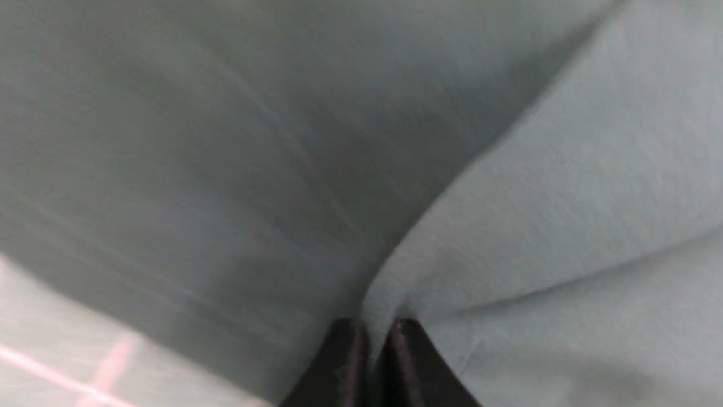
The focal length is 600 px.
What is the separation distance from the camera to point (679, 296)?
16.0 cm

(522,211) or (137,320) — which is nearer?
(522,211)

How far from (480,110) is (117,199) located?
0.297ft

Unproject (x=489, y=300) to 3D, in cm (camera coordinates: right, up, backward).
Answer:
(3.2, -2.4, -15.1)

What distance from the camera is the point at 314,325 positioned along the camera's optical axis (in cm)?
16.5

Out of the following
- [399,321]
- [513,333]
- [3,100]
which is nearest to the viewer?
[399,321]

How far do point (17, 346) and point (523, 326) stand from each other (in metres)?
0.143

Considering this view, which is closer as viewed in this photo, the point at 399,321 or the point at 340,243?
the point at 399,321

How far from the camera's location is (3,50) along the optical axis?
130 mm

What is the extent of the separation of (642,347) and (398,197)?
0.261ft

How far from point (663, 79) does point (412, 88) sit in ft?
0.177

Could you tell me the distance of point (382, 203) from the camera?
0.503ft

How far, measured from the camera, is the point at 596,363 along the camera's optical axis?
0.167 metres

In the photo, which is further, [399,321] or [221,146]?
[221,146]

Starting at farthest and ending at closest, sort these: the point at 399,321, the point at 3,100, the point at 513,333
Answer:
the point at 513,333 → the point at 3,100 → the point at 399,321

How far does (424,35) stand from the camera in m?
0.131

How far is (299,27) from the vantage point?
12.5 centimetres

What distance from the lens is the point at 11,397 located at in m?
0.186

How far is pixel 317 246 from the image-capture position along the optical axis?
0.508 feet

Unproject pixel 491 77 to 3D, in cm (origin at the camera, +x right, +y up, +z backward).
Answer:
(2.9, 2.9, -13.7)

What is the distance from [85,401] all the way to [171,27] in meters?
0.121

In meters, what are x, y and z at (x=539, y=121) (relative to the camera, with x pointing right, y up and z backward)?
(0.040, 0.019, -0.138)

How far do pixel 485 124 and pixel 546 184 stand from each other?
0.020 meters
